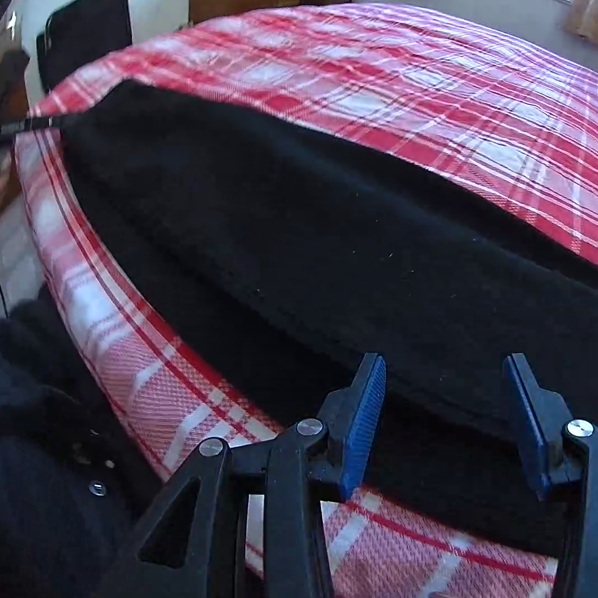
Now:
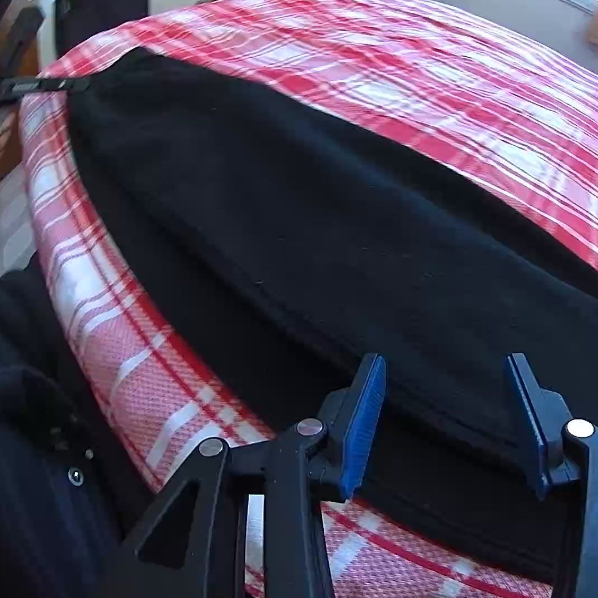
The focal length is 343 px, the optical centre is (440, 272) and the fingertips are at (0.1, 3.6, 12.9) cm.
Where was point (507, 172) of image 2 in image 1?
[487, 169]
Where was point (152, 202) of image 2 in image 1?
[152, 226]
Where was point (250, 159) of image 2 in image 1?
[242, 179]
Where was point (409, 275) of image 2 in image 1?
[395, 273]
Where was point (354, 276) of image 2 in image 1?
[346, 279]
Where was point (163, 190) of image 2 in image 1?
[162, 214]
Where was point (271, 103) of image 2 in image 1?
[258, 124]
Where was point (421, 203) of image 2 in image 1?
[404, 205]
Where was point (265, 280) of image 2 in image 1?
[265, 290]
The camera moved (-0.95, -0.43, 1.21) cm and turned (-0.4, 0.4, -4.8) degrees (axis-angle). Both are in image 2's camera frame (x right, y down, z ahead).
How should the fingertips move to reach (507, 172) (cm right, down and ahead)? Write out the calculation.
In image 1: (487, 169)
Lens distortion: small
Without the rotation = (487, 169) rotated by (0.4, -0.4, 4.8) degrees = (493, 171)
Shift in x = 493 - 507 = -14 px
Pixels from centre = 493 - 440 = 53 px
Depth = (focal length × move right - pixels from centre × move ahead) / shift = (343 × (-0.95) - 53 × 1.21) / (-14) = (-325.85 - 64.13) / (-14) = -389.98 / (-14) = 27.9 cm
Right of the camera ≈ 5.7 cm
Down from the camera ≈ -8.5 cm
Offset = (right, down, depth) - fingertips = (5.7, -8.5, 27.9) - (0.1, 3.6, 12.9) = (5.6, -12.1, 15.0) cm
Would the fingertips close on that exact spot? no
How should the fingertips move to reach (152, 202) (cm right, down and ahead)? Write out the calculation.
In image 1: (152, 226)
Lens distortion: too large to triangulate
Depth ≈ 15.3 cm
Right of the camera ≈ -17.9 cm
Down from the camera ≈ -4.4 cm
Offset = (right, down, depth) - fingertips = (-17.9, -4.4, 15.3) - (0.1, 3.6, 12.9) = (-18.0, -8.0, 2.4) cm
Would the fingertips close on that exact spot? no
